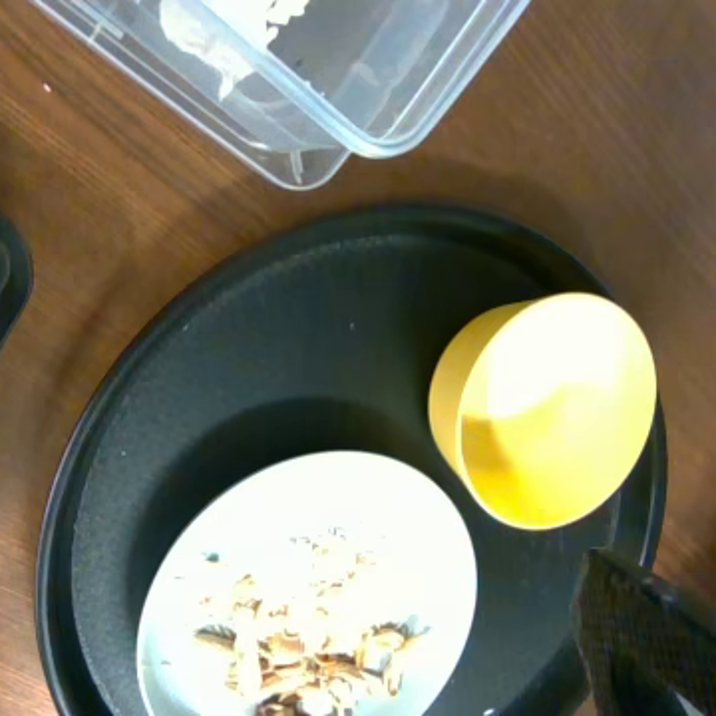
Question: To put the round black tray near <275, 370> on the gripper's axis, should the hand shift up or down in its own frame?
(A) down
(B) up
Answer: A

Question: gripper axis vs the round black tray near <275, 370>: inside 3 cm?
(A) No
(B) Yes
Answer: A

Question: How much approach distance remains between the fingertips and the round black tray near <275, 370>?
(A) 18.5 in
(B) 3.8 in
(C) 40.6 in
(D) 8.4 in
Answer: D

